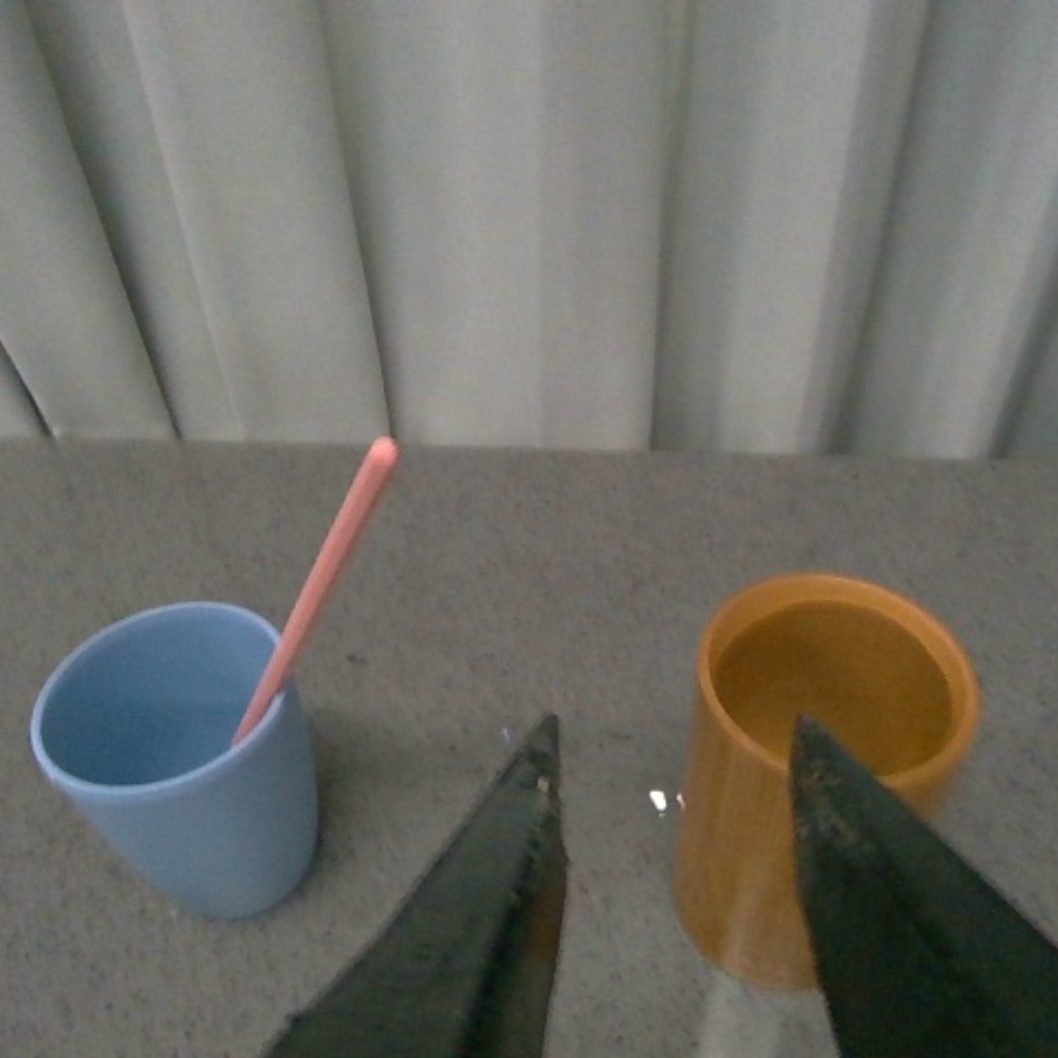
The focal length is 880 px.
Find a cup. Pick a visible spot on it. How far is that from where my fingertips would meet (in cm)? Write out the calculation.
Where the fingertips would meet: pixel (653, 736), depth ≈ 10.0 cm
Cup: pixel (135, 717), depth ≈ 31.2 cm
Forward = object depth - fingertip depth = 31.2 - 10.0 = 21.2 cm
Right of the fingertips ≈ -16.9 cm
Down from the fingertips ≈ 4.1 cm
Straight-line distance = sqrt(forward^2 + right^2 + down^2) = sqrt(21.2^2 + (-16.9)^2 + 4.1^2) = 27.4 cm
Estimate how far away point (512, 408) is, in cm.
56.0
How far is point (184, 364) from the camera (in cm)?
55.7
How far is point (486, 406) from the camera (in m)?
0.564
